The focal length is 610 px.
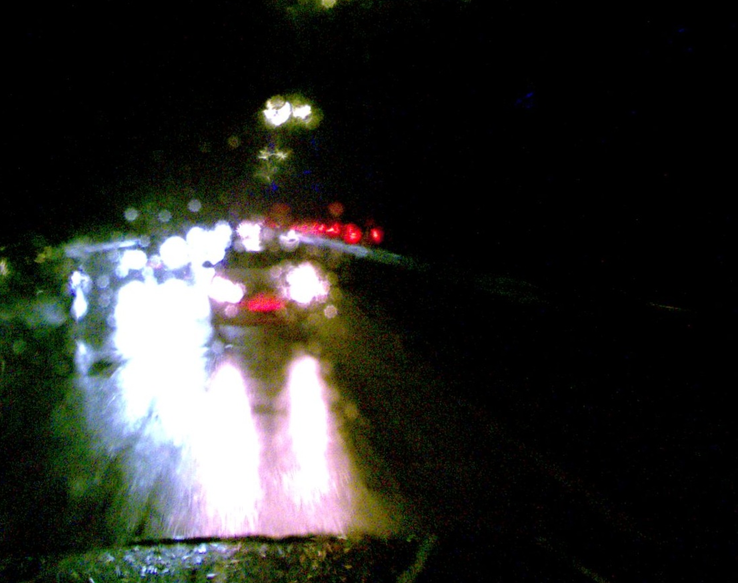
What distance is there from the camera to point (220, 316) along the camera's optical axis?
339 inches

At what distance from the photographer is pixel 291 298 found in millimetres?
8963

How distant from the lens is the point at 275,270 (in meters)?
8.87

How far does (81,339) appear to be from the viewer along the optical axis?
28.7 ft

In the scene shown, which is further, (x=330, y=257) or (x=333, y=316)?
(x=330, y=257)

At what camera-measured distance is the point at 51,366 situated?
7214 mm

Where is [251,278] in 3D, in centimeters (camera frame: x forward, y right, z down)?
(837, -161, -17)

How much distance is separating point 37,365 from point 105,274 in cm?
1567

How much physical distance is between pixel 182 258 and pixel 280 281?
11.0 m

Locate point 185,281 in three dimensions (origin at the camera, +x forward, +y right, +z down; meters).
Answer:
(18.00, -5.54, -0.24)

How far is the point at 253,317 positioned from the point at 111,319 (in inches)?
140

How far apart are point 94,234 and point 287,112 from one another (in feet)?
72.9

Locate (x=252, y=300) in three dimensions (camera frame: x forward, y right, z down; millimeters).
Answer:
(8536, -1622, 145)

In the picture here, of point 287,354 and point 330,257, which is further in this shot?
point 330,257

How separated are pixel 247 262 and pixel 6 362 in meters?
3.50

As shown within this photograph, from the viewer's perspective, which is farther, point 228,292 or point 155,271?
point 155,271

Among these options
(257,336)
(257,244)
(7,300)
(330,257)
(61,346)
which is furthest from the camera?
(330,257)

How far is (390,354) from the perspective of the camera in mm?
7848

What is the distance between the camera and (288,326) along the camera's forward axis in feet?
29.2

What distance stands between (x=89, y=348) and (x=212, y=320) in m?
1.86

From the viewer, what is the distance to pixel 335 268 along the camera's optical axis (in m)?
20.0

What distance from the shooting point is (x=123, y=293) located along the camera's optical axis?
15008 mm

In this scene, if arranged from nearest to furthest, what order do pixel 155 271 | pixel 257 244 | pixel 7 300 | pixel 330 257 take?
pixel 7 300, pixel 257 244, pixel 155 271, pixel 330 257
